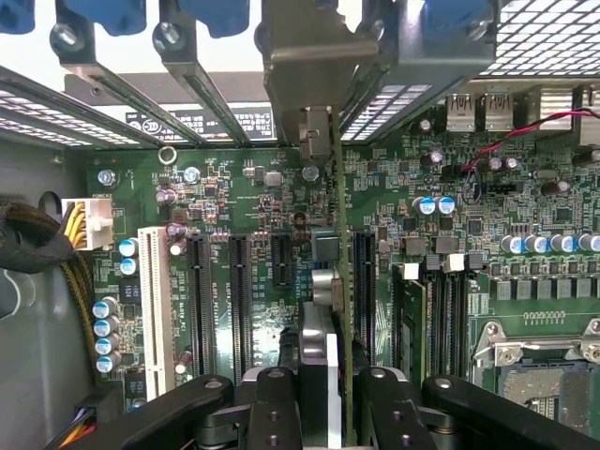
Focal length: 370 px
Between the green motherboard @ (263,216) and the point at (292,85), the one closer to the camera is the point at (292,85).
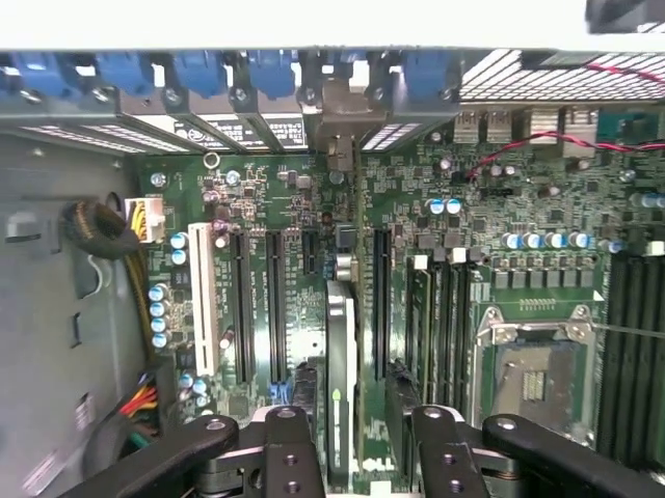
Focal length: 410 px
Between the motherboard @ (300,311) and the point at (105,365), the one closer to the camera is the point at (105,365).
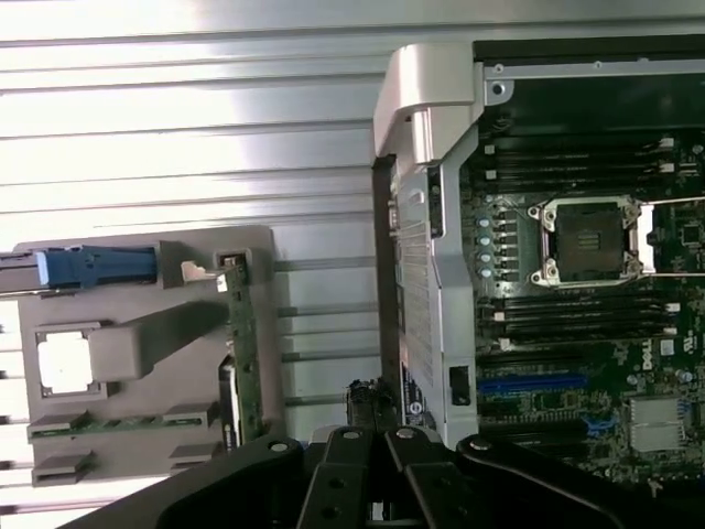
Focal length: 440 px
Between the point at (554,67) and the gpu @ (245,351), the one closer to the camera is the point at (554,67).
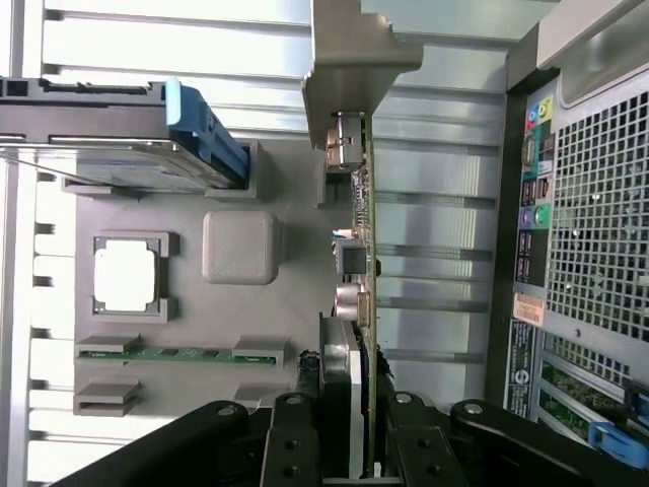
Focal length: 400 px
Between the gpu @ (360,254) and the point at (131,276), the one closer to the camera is the gpu @ (360,254).
